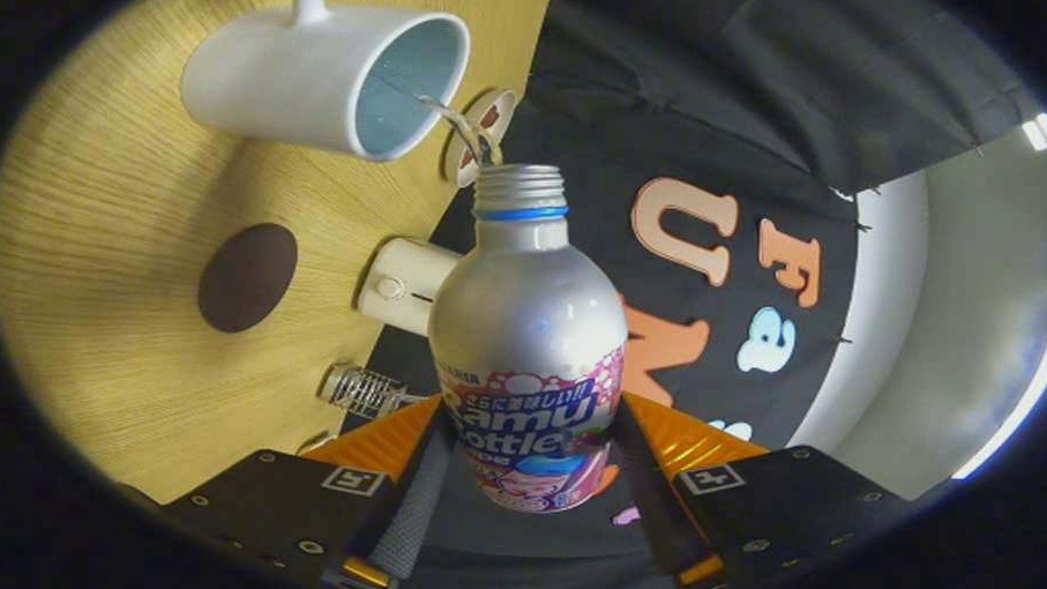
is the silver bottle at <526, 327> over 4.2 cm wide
Yep.
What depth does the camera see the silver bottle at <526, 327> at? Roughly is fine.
4 in.
